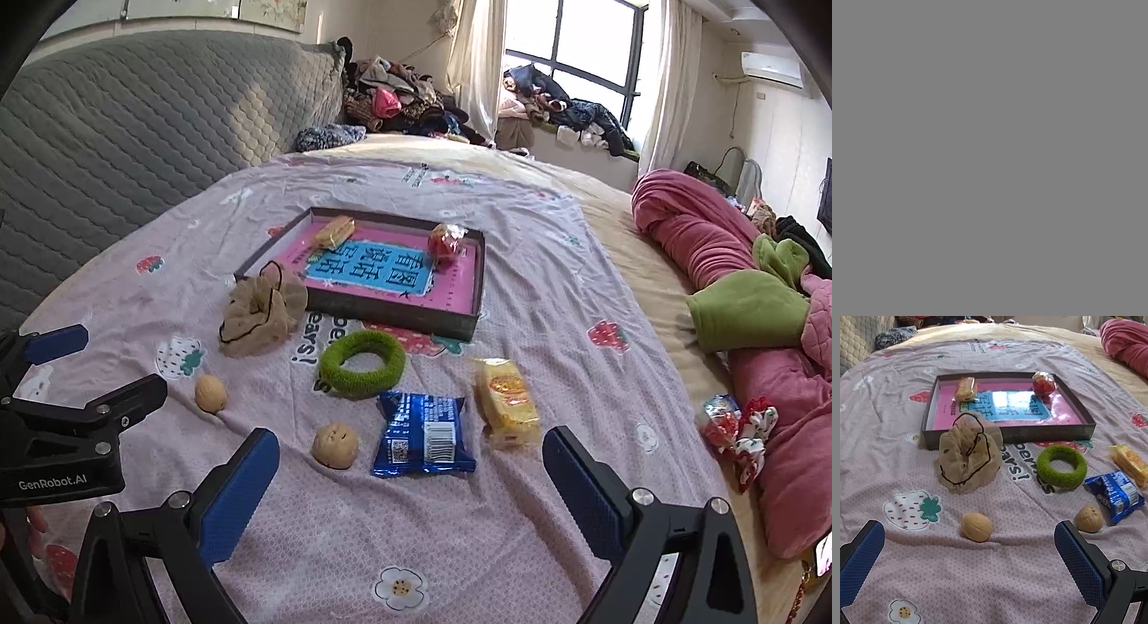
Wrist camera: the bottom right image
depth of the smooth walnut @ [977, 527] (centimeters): 20
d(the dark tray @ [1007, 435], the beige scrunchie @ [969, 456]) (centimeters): 8
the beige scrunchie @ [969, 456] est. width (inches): 3
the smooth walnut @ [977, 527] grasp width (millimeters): 34
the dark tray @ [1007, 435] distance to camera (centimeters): 32
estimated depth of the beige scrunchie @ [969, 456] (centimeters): 27
